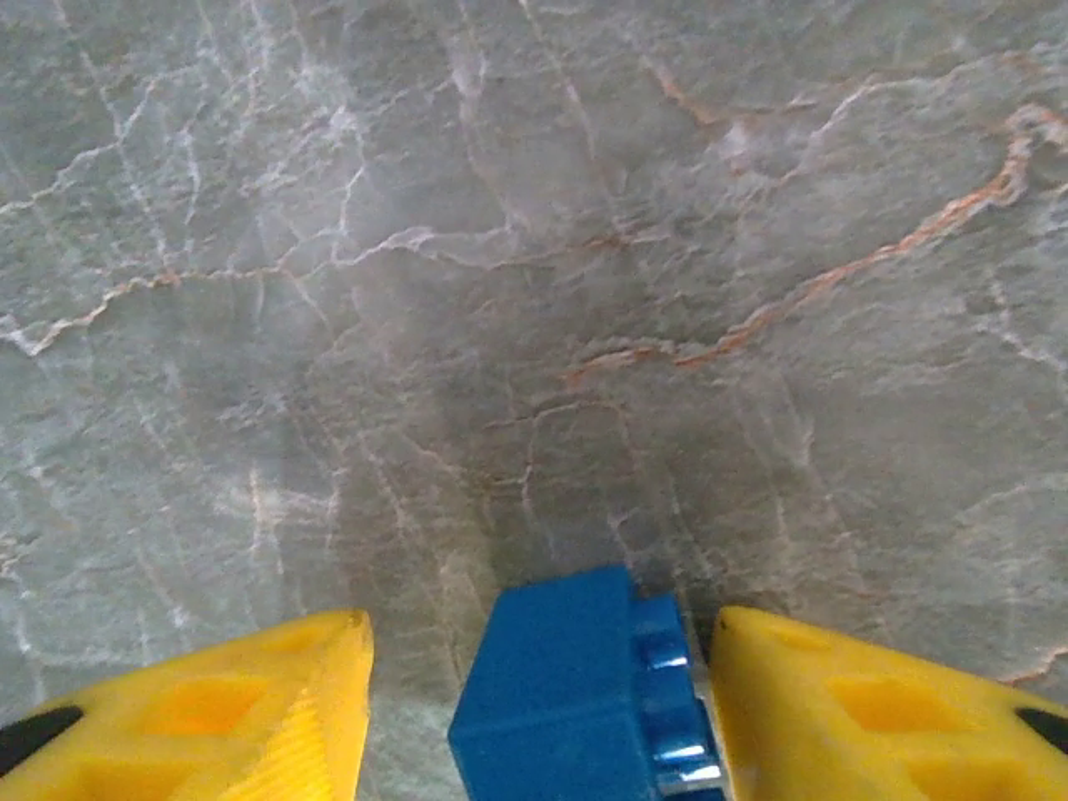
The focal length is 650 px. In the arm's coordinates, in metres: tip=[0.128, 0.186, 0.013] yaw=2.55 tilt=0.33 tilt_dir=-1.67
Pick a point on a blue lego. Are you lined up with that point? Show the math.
Blue lego: pixel (579, 708)
Where the gripper would land: (543, 640)
Error right in the image ≈ 0.008 m
Error up in the image ≈ 0.006 m, after correcting for the viewing angle (in raw pixels, the point is below the landing spot)
Image right, in the arm's axes = (cos(yaw), sin(yaw)) = (cos(2.55), sin(2.55)) = (-0.830, 0.558)
Image up, in the arm's axes = (-sin(yaw), cos(yaw)) = (-0.558, -0.830)
Move = error right · image right + error up · image up = 0.008 · (-0.830, 0.558) + 0.006 · (-0.558, -0.830) = (-0.010, -0.001) m
New position = tip + move = (0.128, 0.186) + (-0.010, -0.001) = (0.118, 0.185) m
Length of the move = √((-0.010)² + (-0.001)²) = 0.010 m
Lined up (within 0.02 m)? 0.010 < 0.02, so yes
